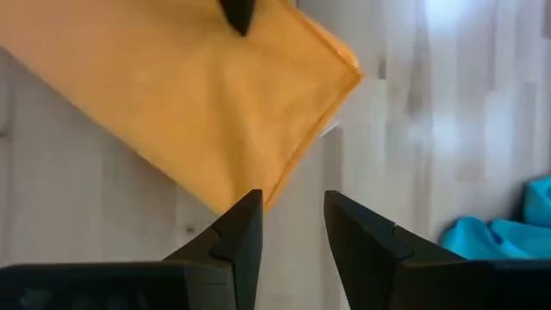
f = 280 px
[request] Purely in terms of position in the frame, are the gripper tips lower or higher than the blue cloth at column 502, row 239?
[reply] higher
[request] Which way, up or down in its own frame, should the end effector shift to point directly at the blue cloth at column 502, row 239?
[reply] down
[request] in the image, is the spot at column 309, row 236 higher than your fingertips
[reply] no
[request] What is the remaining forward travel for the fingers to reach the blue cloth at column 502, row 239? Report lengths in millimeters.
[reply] 125
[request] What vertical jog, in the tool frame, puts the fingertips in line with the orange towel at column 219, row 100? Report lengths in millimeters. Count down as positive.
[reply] -24
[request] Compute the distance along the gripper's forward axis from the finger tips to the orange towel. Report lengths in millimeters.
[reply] 92
